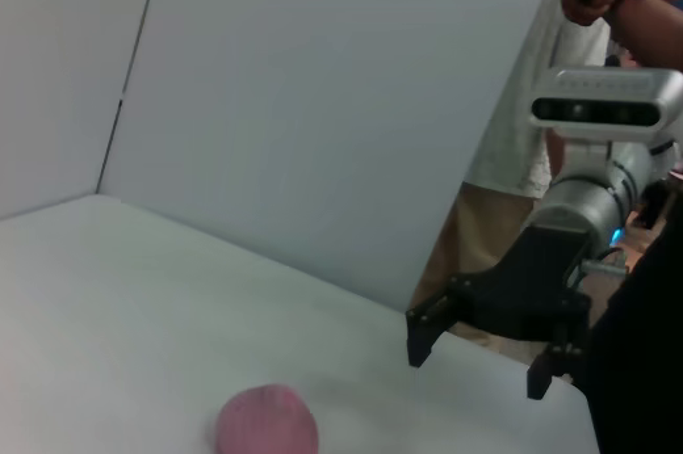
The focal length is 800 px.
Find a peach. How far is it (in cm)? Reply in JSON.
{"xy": [268, 434], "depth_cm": 47.3}
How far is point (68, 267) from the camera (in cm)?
69.2
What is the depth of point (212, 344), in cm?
63.8
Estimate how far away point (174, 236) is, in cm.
85.4
